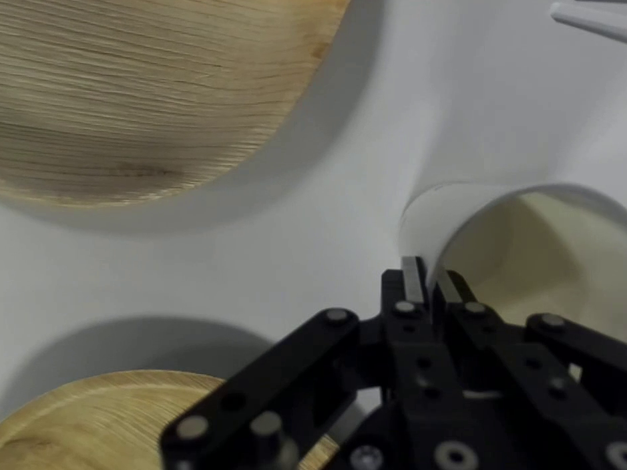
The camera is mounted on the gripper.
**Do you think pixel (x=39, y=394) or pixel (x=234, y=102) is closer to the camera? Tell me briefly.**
Pixel (x=234, y=102) is closest.

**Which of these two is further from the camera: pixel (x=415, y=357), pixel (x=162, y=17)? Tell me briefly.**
Pixel (x=162, y=17) lies farther out.

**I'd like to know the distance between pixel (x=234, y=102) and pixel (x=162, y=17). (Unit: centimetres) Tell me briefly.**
Best guess: 4.9 cm.

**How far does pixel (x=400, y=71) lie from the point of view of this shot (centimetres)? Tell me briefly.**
Around 21.0 cm.

